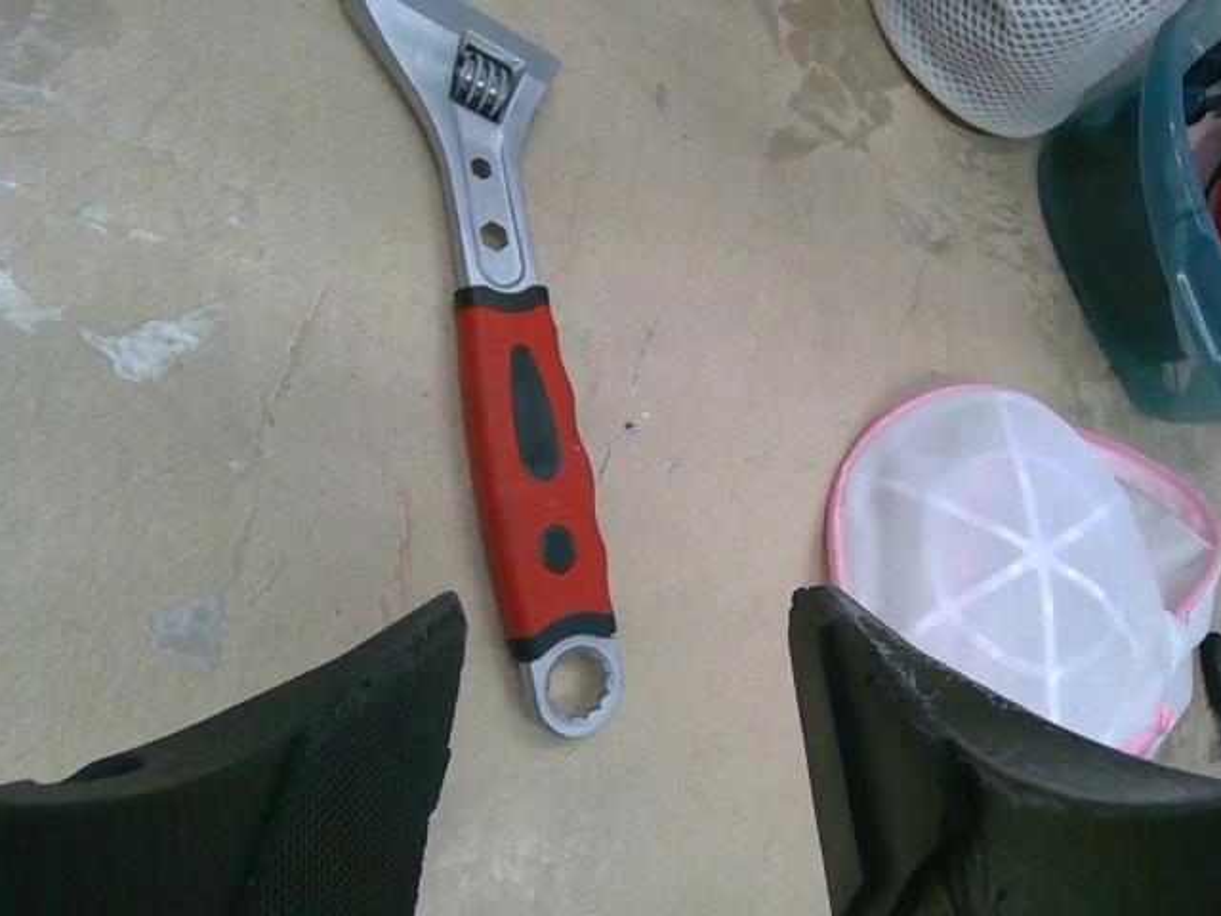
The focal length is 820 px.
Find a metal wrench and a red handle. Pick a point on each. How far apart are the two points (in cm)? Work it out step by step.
Metal wrench: pixel (472, 75), depth ≈ 24.3 cm
Red handle: pixel (527, 457), depth ≈ 23.7 cm
Difference across the image ≈ 11.5 cm
Depth difference = 24.3 - 23.7 = 0.6 cm
Total distance = √(difference across the image² + depth difference²) = √(11.5² + 0.6²) = 11.5 cm
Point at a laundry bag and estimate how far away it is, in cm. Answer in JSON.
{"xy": [1027, 544], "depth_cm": 30.9}
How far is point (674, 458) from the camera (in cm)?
28.6
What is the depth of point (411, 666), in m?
0.116
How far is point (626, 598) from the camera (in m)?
0.269
